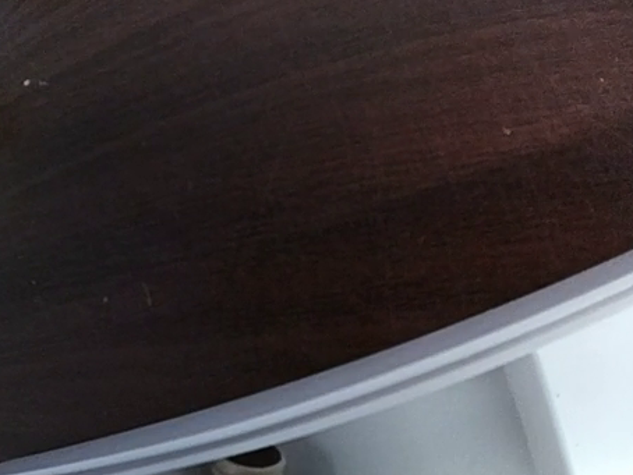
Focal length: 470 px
**Question:** Distance to point (56, 173) exceeds distance to point (548, 135) by how much? (Unit: cm)
**Answer:** 2.8cm.

**Question:** Depth estimate for point (140, 262), please. (Unit: cm)
**Answer:** 12.2cm.

**Question:** how far is it point (287, 192) to point (548, 135)
(Unit: cm)
**Answer:** 6.7cm.

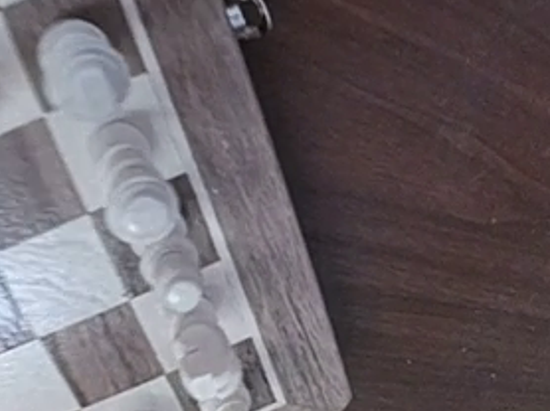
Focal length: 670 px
**Question:** Distance to point (495, 216) exceeds distance to point (458, 34) by how much? (Unit: cm)
**Answer:** 3.5cm.

**Question:** Depth estimate for point (406, 330), please. (Unit: cm)
**Answer:** 27.0cm.

**Question:** how far is it point (406, 330) to point (495, 216)
(Unit: cm)
**Answer:** 5.9cm.

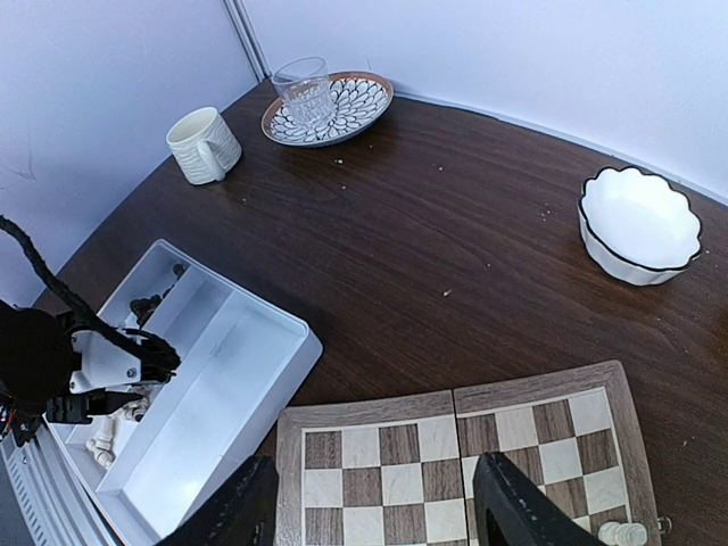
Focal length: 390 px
**Question:** Depth estimate for point (601, 425), please. (Unit: cm)
**Answer:** 23.7cm.

**Question:** how far is it point (602, 57) to point (454, 152)
(Unit: cm)
**Answer:** 23.3cm.

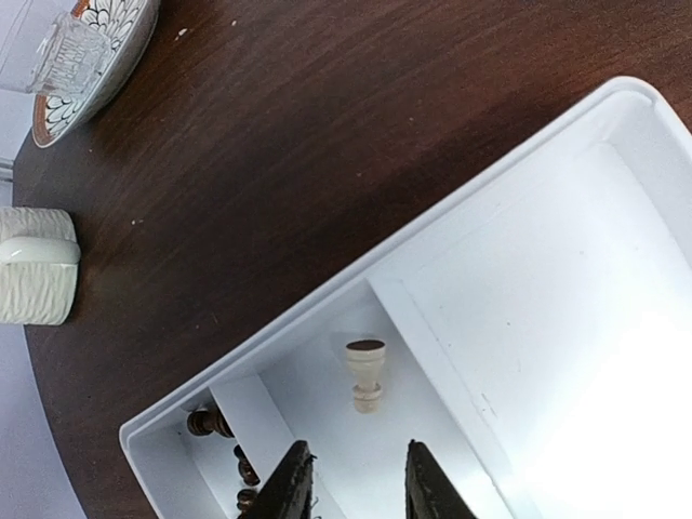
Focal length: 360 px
**Question:** Depth estimate for point (641, 488), please. (Unit: cm)
**Answer:** 9.6cm.

**Question:** how far is it point (597, 37) to point (534, 211)
(Unit: cm)
**Answer:** 8.9cm.

